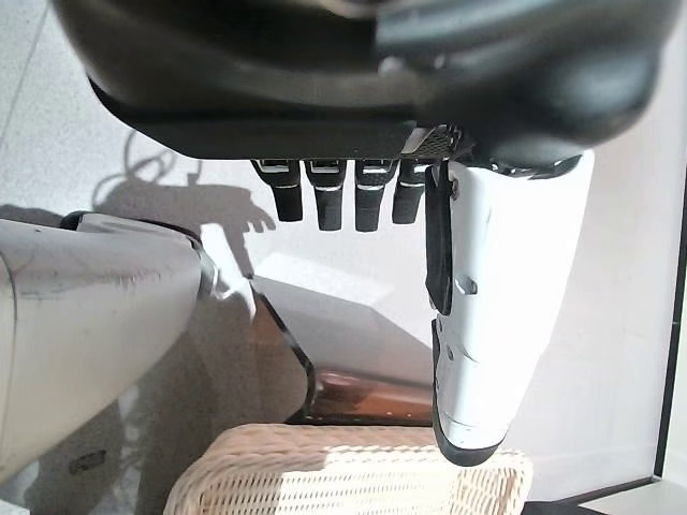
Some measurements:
What's the distance from my viewpoint to the spot at (82, 146)? -> 16.9 inches
nearer the camera? the spot at (17, 136) or the spot at (292, 458) -> the spot at (292, 458)
Could you estimate how far the spot at (287, 292) is from the camera? -> 19.6 inches
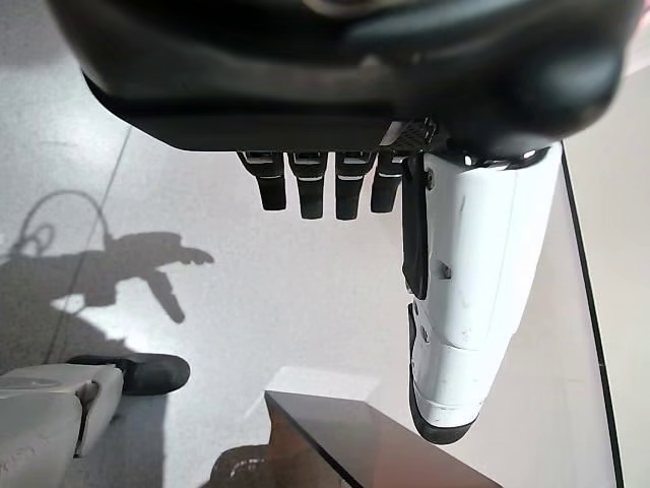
What's the distance from my viewpoint to the spot at (215, 333)? -> 21.5 inches
nearer the camera? the spot at (342, 243) or the spot at (549, 384) -> the spot at (342, 243)
Could you estimate how far the spot at (145, 425) is from the camera? -> 17.9 inches
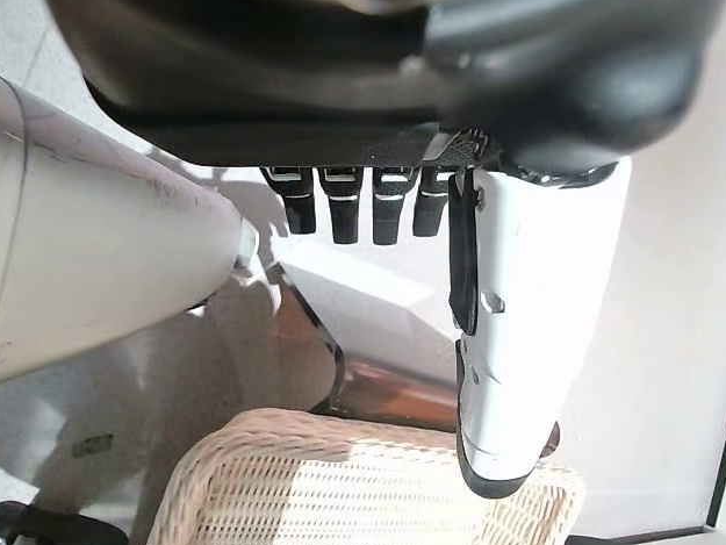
What's the distance from my viewpoint to the spot at (414, 291)? -> 24.3 inches
Could you estimate how far the spot at (237, 372) is from the camera? -> 19.5 inches
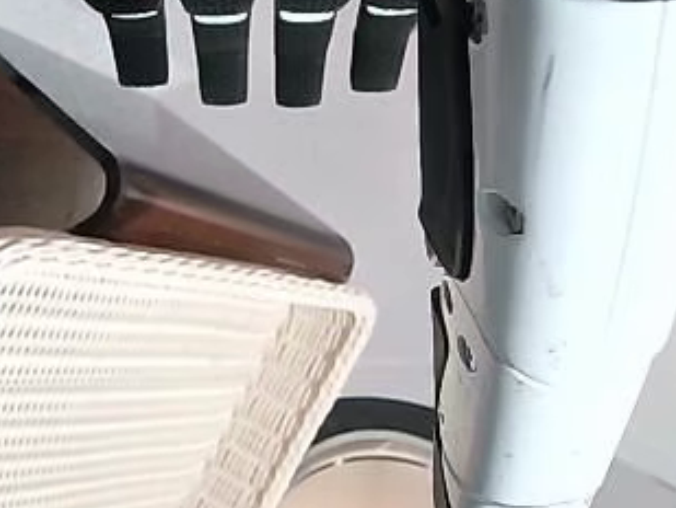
What's the distance from my viewpoint to the spot at (237, 325)? -> 18.4 inches
Could you estimate how far the spot at (99, 136) is from the camera? -> 15.0 inches
